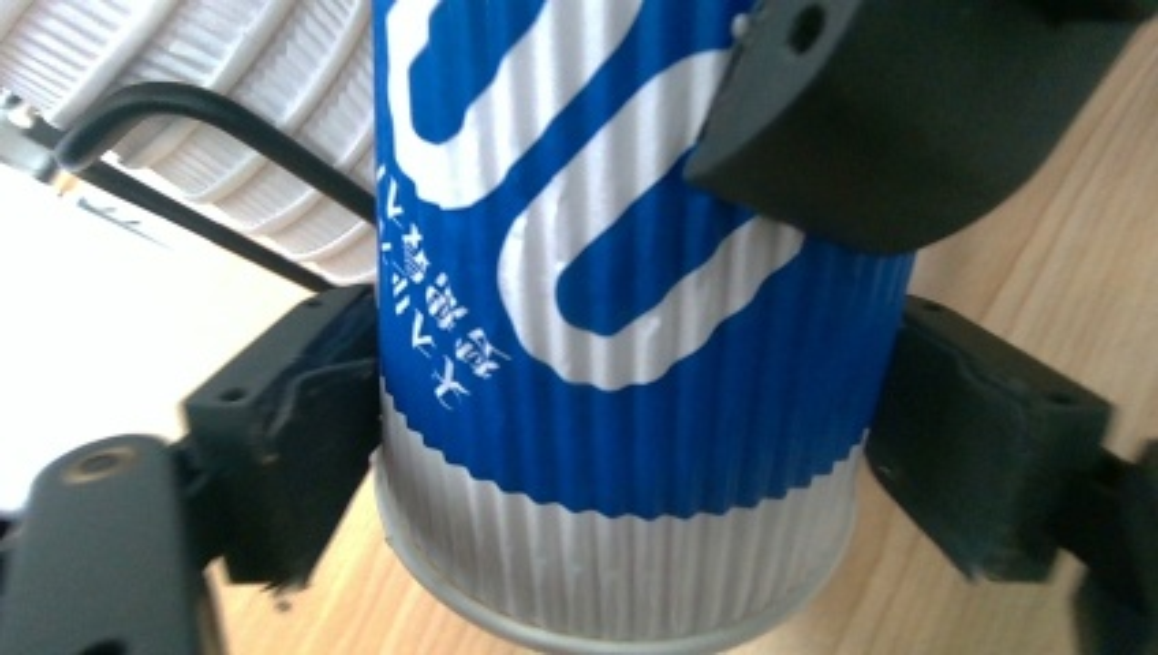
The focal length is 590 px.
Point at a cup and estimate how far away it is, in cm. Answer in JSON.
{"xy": [615, 339], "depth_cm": 6.1}
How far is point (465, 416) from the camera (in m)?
0.07
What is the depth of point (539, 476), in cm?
6.9
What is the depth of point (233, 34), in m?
0.12
